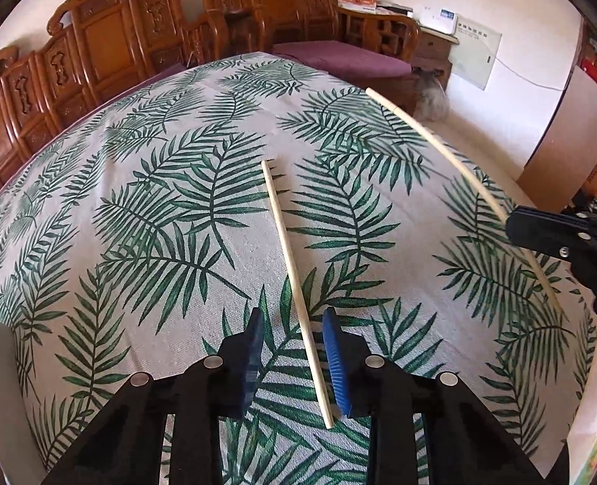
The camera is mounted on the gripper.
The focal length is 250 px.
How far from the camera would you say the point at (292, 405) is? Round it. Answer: About 11 centimeters.
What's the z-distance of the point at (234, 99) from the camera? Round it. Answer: About 28 centimeters.
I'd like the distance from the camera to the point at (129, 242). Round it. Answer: About 16 centimeters.
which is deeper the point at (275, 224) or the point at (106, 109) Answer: The point at (106, 109).
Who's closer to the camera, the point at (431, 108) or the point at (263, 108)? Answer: The point at (263, 108).
